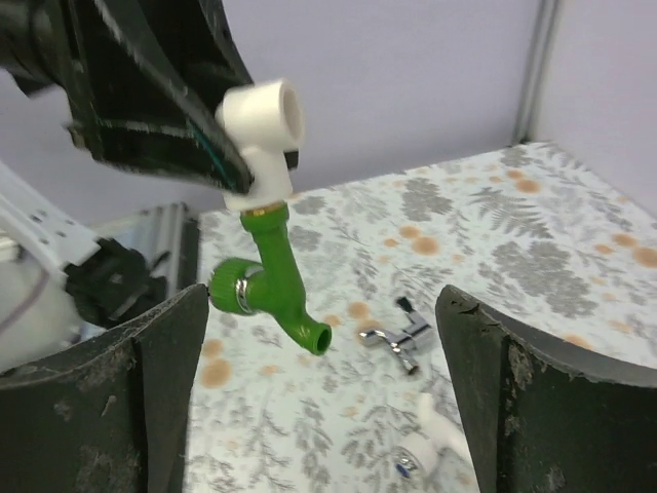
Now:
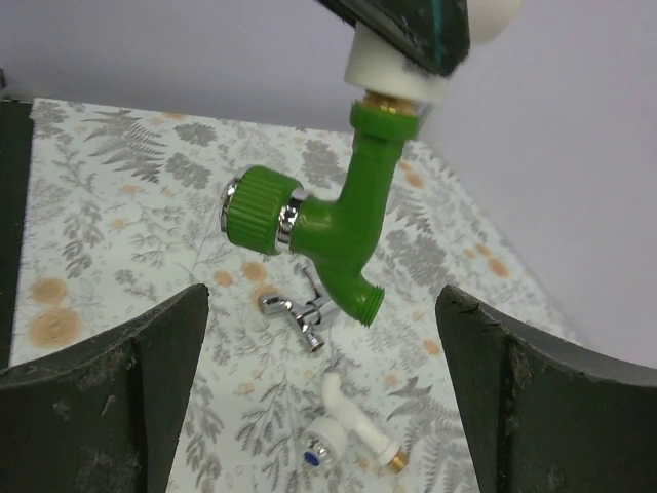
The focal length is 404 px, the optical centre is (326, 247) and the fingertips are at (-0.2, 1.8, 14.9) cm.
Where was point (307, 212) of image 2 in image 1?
[253, 282]
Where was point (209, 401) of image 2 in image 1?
[321, 422]
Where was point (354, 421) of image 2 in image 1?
[446, 437]
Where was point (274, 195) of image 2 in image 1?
[232, 275]
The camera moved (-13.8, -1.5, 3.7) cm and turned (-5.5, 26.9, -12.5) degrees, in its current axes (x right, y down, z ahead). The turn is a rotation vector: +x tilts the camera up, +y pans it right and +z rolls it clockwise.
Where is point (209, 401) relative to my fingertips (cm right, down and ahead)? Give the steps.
Same point in image 1: (321, 422)
Lens distortion: small
Without the rotation = (321, 422) rotated by (5.5, -26.9, 12.5) degrees = (80, 371)
Parallax in x = 80 - 209 = -129 px
Pixels from centre = 80 - 326 = -246 px
Depth = (focal length * move right - pixels from centre * move ahead) / parallax = (404 * (-13.8) - (-246) * 3.7) / (-129) = (-5575.2 - (-910.2)) / (-129) = -4665 / (-129) = 36.2 cm
Right of the camera = (x - centre x) * depth / focal length = (209 - 326) * 36.2 / 404 = -10.5 cm
Down from the camera = (y - centre y) * depth / focal length = (401 - 247) * 36.2 / 404 = 13.8 cm
Offset = (right, down, depth) - fingertips = (-10.5, 13.8, 36.2) - (-0.2, 1.8, 14.9) = (-10.3, 12.0, 21.3) cm
Between the fingers? no
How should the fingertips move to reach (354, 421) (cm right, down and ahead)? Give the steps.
Same point in image 1: (446, 437)
Lens distortion: small
Without the rotation = (446, 437) rotated by (5.5, -26.9, 12.5) degrees = (214, 391)
Parallax in x = 214 - 354 = -140 px
Pixels from centre = 214 - 326 = -112 px
Depth = (focal length * move right - pixels from centre * move ahead) / parallax = (404 * (-13.8) - (-112) * 3.7) / (-140) = (-5575.2 - (-414.4)) / (-140) = -5160.8 / (-140) = 36.9 cm
Right of the camera = (x - centre x) * depth / focal length = (354 - 326) * 36.9 / 404 = 2.6 cm
Down from the camera = (y - centre y) * depth / focal length = (421 - 247) * 36.9 / 404 = 15.9 cm
Offset = (right, down, depth) - fingertips = (2.6, 15.9, 36.9) - (-0.2, 1.8, 14.9) = (2.8, 14.1, 22.0) cm
Between the fingers? no
